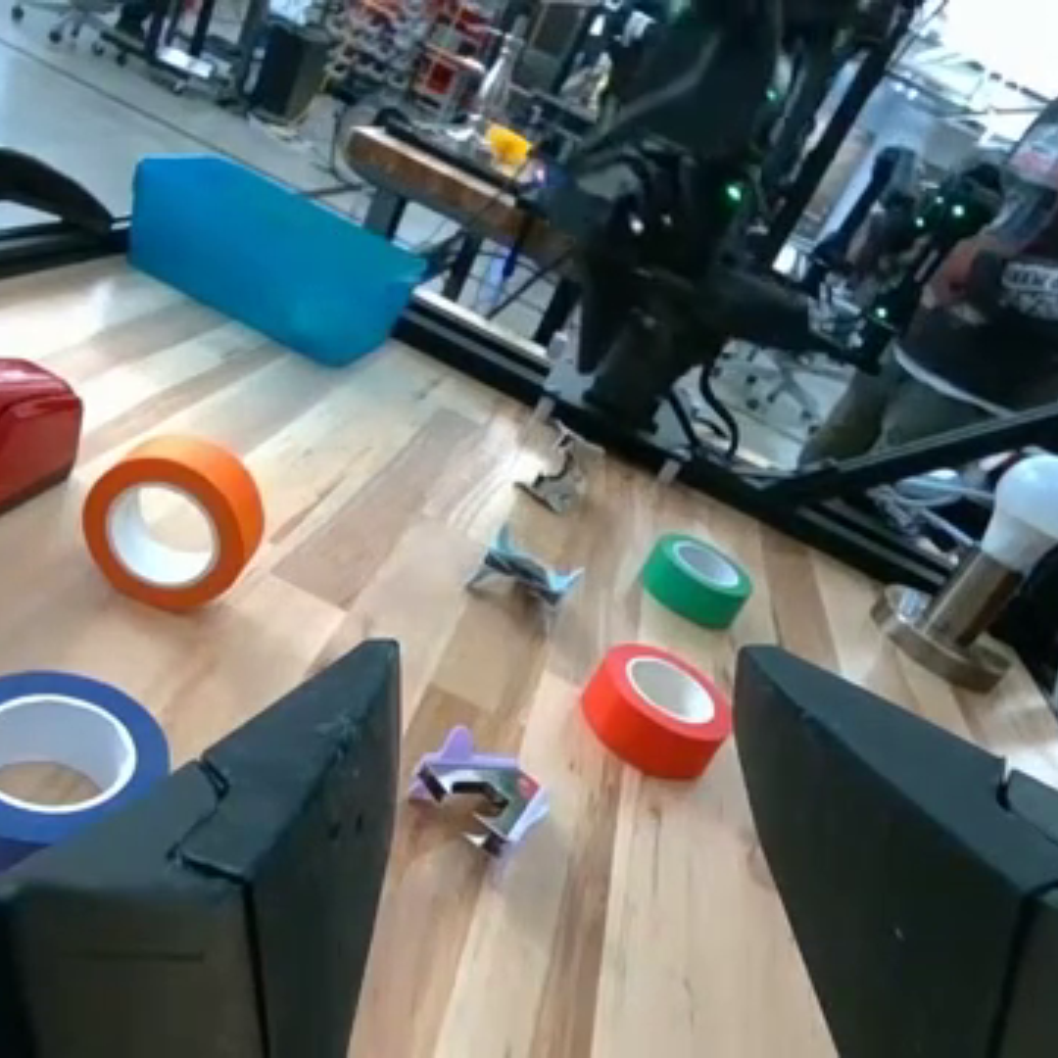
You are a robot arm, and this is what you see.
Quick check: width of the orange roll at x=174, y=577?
Roughly 0.067m.
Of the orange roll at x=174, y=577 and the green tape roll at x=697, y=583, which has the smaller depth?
The orange roll, I think.
